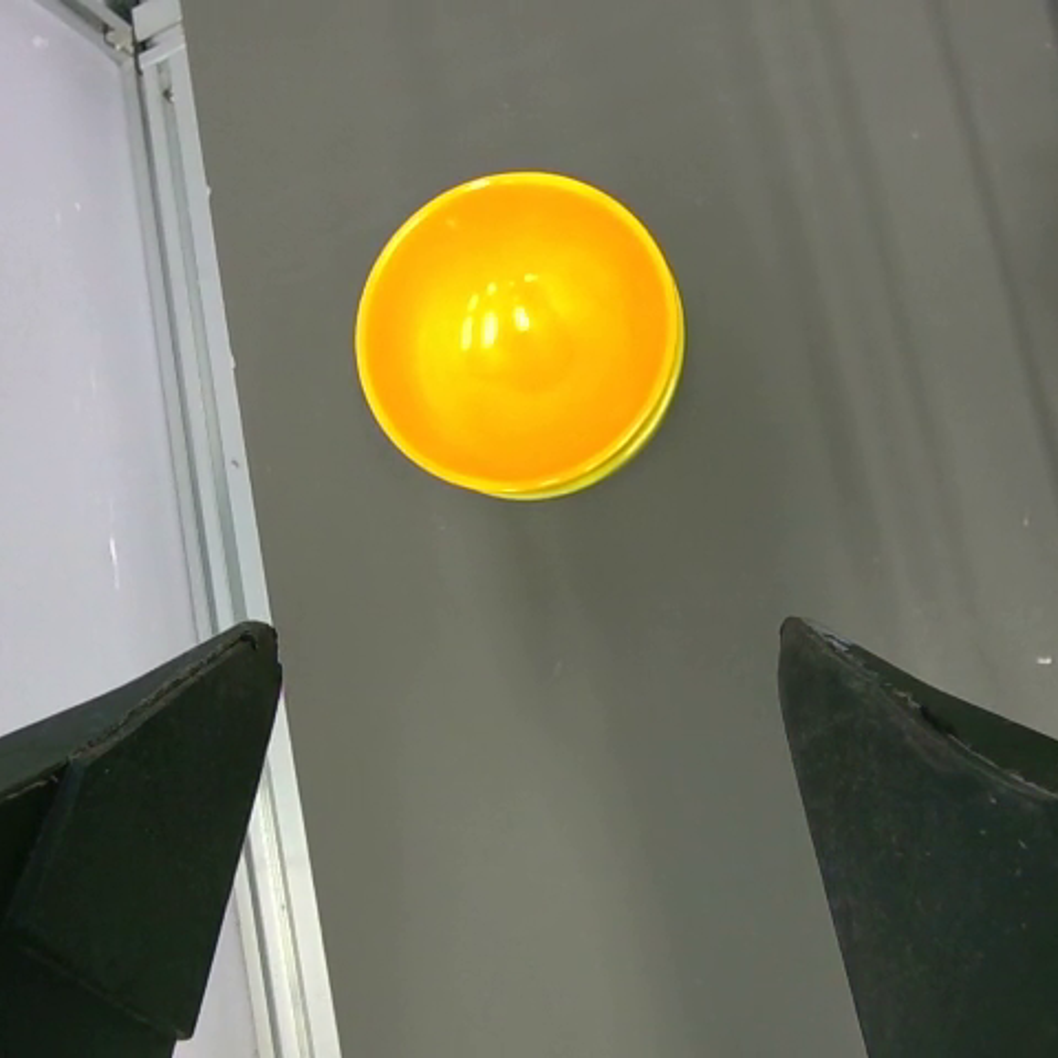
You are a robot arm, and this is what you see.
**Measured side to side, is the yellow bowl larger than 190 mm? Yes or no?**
no

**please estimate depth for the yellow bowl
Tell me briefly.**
321 mm from the camera.

